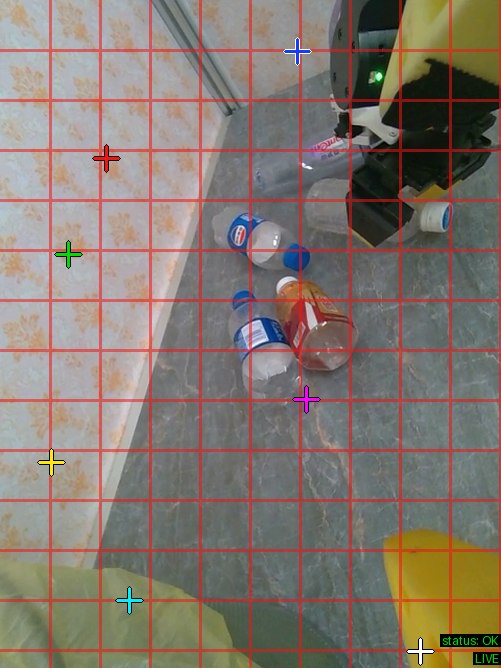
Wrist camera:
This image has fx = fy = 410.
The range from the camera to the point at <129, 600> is 16.3 cm.
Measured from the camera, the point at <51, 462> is 49.2 cm away.
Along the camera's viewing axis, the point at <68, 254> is 53.4 cm out.
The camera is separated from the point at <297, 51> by 75.3 cm.
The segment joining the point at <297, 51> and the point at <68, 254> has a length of 57.5 cm.
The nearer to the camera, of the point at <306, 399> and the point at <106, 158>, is the point at <306, 399>.
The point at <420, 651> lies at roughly 7.4 cm from the camera.
